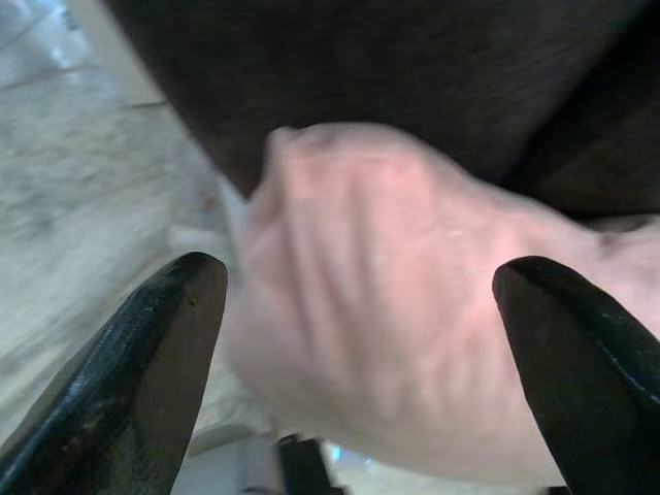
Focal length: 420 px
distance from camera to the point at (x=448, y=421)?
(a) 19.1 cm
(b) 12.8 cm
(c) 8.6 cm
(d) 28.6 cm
a
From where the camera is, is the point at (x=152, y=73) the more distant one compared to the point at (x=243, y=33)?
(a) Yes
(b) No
a
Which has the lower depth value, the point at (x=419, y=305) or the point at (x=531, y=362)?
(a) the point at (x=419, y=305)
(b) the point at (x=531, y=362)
b
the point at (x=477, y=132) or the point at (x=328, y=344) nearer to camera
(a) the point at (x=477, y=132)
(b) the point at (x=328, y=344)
b
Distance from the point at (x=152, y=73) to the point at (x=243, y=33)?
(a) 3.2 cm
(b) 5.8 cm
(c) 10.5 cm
b
